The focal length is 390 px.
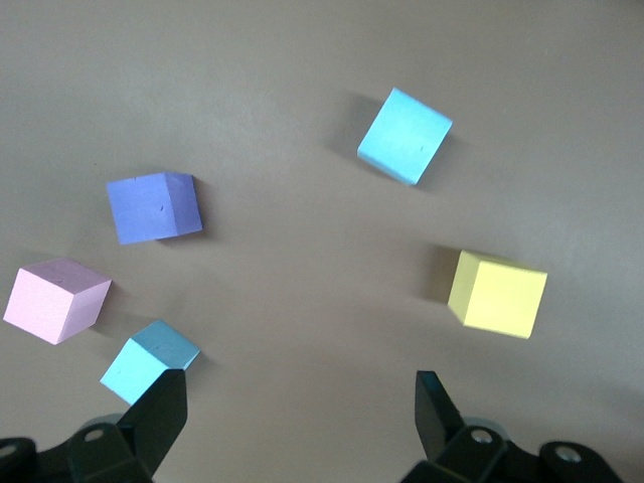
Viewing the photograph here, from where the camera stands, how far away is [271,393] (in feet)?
1.46

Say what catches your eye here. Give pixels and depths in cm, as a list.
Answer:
- pink block [56, 299]: 38.3 cm
- purple block [154, 207]: 36.4 cm

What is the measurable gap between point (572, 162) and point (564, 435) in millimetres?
294

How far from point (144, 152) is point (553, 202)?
1.410 feet

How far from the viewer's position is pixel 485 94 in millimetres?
382

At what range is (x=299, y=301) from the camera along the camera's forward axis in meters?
0.43

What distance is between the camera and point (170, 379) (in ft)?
0.45

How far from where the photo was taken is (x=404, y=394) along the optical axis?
43.3cm

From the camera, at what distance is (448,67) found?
0.38 m

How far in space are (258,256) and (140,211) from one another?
0.408 ft

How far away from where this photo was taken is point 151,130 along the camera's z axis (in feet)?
1.35

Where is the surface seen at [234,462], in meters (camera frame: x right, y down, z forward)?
(-0.108, 0.258, 0.462)

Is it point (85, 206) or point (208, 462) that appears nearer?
point (85, 206)

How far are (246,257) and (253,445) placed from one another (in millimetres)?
225

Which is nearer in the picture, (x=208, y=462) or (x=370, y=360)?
(x=370, y=360)

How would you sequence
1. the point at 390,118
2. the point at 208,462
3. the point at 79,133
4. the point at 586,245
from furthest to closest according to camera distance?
the point at 208,462
the point at 79,133
the point at 586,245
the point at 390,118

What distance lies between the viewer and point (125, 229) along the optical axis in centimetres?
36.9

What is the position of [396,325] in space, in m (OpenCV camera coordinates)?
(0.078, 0.086, 0.422)
